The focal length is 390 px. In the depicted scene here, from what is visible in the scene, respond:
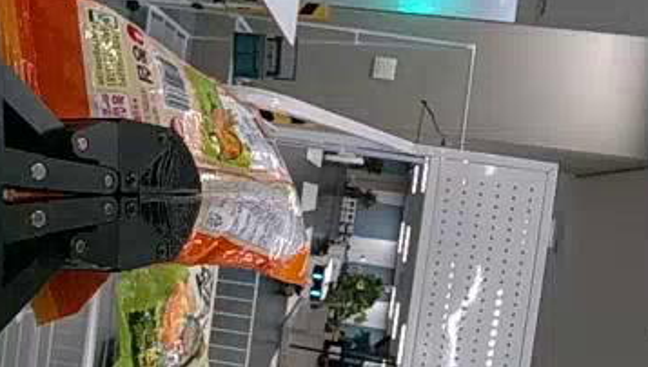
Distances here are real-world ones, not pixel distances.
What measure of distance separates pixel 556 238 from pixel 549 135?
50.13 inches

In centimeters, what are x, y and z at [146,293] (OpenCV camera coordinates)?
(-18.5, 11.5, 40.9)

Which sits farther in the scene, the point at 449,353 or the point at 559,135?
the point at 559,135

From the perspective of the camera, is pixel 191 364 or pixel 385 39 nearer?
pixel 191 364

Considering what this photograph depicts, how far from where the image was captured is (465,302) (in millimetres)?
595

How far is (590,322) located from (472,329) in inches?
95.58

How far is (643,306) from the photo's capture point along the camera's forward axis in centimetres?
199.3

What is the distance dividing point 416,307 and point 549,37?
217.2cm

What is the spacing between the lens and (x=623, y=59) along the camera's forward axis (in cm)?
211.7

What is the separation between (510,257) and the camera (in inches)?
23.23

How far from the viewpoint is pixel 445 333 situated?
0.597 m

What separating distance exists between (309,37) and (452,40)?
2.701 ft

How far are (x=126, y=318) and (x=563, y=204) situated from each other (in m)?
3.299

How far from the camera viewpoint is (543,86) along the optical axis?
7.064ft

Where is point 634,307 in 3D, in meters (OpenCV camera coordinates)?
(1.688, 0.676, 2.060)

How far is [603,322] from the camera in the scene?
2297 mm

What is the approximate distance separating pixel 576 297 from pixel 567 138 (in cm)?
121.2

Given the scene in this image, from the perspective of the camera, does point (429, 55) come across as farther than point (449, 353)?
Yes

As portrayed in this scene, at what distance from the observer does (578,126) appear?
2118 mm

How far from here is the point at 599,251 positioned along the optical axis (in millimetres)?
2431

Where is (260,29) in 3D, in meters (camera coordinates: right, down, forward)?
(-0.350, -0.849, 2.204)
